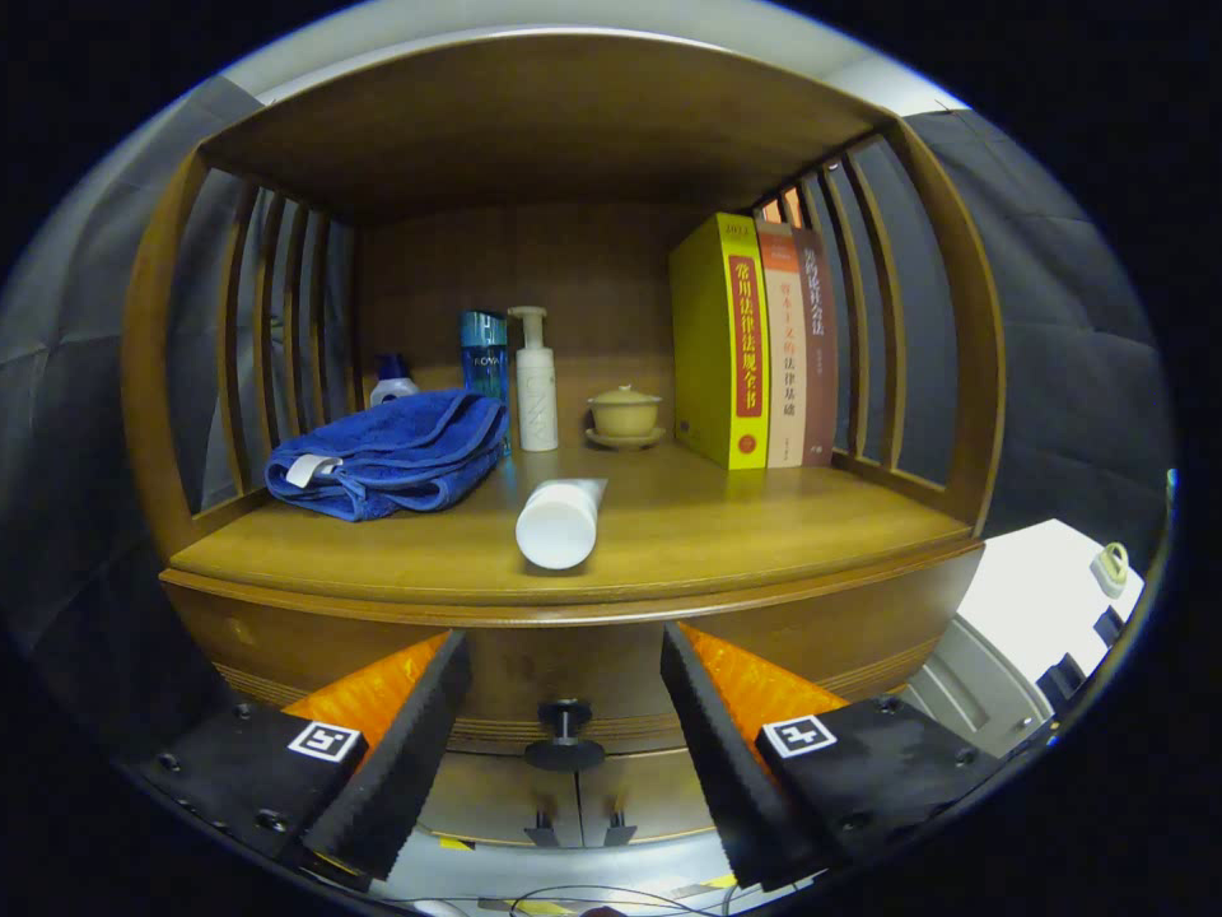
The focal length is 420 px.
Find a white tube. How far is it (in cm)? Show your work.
Location: (558, 518)
Edge pixels: (520, 515), (596, 528)
Apparent size = √((596 − 520)² + (528 − 515)²) = 77 px
Physical size ≈ 3.4 cm
Depth = focal length × physical size ÷ apparent size = 420 × 3.4 ÷ 77 = 18.5 cm
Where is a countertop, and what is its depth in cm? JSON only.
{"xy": [761, 534], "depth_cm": 21.9}
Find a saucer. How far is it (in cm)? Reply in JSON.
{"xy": [624, 442], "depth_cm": 43.7}
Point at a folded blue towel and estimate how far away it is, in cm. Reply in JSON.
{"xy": [391, 452], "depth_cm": 27.8}
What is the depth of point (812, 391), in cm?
34.3
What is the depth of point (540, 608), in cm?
17.6
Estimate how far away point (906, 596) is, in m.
0.17
